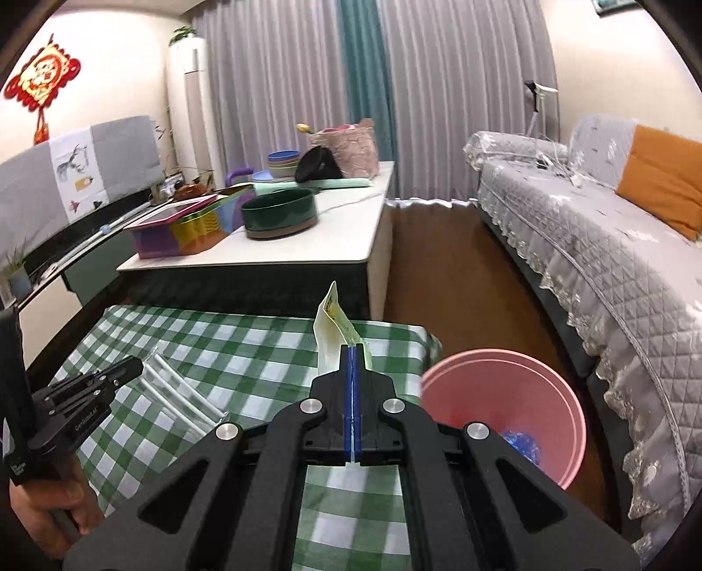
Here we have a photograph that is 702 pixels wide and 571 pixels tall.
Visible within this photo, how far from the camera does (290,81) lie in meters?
1.690

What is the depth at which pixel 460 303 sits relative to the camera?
91.7cm

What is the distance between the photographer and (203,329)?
1.335ft

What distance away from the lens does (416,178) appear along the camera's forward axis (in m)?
2.040

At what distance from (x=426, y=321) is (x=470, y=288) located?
273 millimetres

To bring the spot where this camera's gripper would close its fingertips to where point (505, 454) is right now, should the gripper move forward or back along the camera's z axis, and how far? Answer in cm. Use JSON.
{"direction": "back", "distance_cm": 7.6}

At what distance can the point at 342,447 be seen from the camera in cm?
6.6

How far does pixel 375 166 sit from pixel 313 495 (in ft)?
2.959

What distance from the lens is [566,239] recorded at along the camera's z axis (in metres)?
0.552

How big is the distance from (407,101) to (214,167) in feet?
5.233

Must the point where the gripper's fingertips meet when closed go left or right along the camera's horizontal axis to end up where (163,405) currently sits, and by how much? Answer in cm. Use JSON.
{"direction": "left", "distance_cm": 17.8}

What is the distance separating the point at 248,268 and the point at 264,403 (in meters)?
0.198

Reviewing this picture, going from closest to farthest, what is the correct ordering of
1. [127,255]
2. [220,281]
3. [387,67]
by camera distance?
1. [220,281]
2. [127,255]
3. [387,67]

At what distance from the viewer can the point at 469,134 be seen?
1.729m

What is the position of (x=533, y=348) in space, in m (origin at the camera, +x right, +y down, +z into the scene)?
(0.557, 0.184, 0.670)

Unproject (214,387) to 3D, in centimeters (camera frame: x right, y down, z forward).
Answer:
(-17.9, 13.0, 30.5)

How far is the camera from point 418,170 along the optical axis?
200.0 cm

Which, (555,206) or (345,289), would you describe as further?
(555,206)

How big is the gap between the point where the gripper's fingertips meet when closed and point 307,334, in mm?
258

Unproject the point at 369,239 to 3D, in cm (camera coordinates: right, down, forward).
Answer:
(2.7, -7.4, 39.9)

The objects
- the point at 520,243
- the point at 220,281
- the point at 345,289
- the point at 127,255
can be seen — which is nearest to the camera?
the point at 345,289

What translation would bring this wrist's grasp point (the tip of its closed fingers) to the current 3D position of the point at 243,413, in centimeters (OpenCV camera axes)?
(-12.4, 10.8, 14.0)

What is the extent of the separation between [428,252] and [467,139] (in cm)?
122.2

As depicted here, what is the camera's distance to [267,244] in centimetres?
42.5

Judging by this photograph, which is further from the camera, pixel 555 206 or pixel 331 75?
pixel 331 75

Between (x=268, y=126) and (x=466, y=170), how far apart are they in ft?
5.586

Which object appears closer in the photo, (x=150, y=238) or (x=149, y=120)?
(x=150, y=238)
